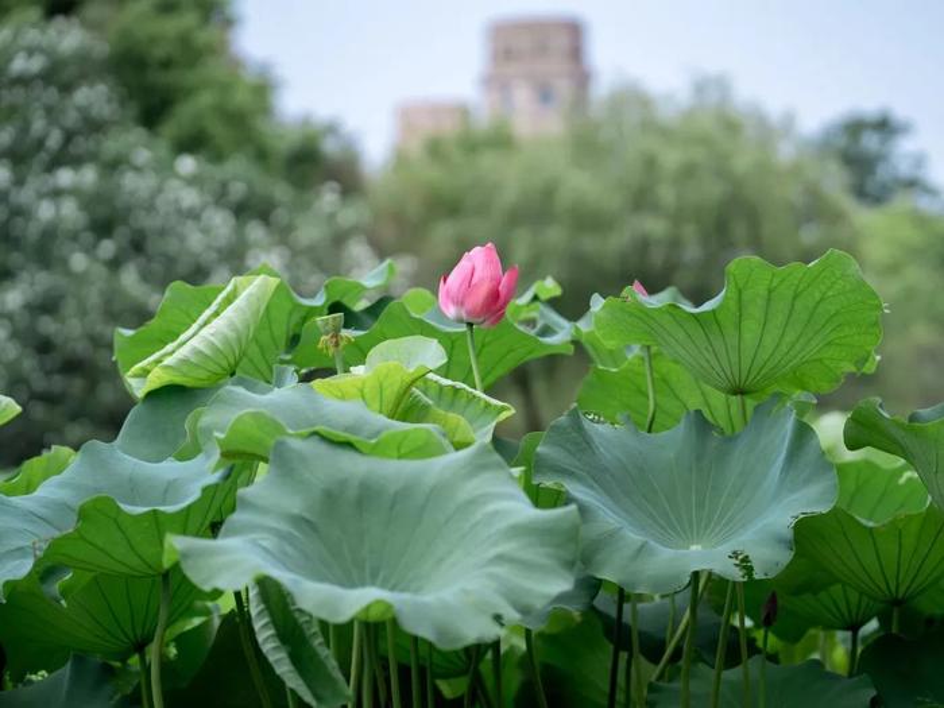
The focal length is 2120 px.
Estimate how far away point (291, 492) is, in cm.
258.2
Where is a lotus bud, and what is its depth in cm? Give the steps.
Pixel: (478, 287)
Endpoints: (455, 320), (498, 256)
Size in the image = sqrt((498 - 455)^2 + (320 - 256)^2) = 77 px
Physical size: about 11.3 cm
Distance from the camera = focal length * physical size / size in the image = 2120 * 11.3 / 77 = 311.1 cm
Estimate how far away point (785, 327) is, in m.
3.021
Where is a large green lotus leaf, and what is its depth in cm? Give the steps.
Pixel: (391, 542)
Endpoints: (177, 538), (573, 554)
Size in the image = sqrt((573 - 177)^2 + (554 - 538)^2) = 396 px
Physical size: about 47.7 cm
Distance from the camera = focal length * physical size / size in the image = 2120 * 47.7 / 396 = 255.4 cm
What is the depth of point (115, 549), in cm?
271.7
